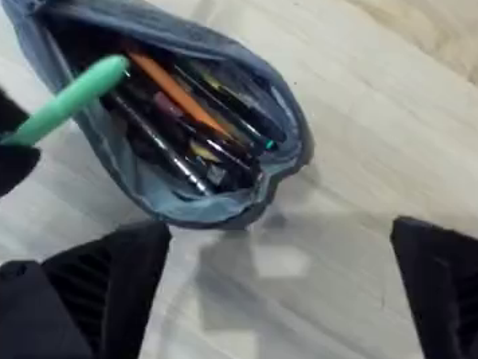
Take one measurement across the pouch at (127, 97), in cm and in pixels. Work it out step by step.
Physical size ≈ 9.7 cm
Edge pixels: (88, 142), (195, 22)
Apparent size = √((195 − 88)² + (142 − 22)²) = 161 px
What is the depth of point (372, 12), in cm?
38.4
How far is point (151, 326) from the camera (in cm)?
38.1
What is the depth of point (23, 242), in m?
0.382
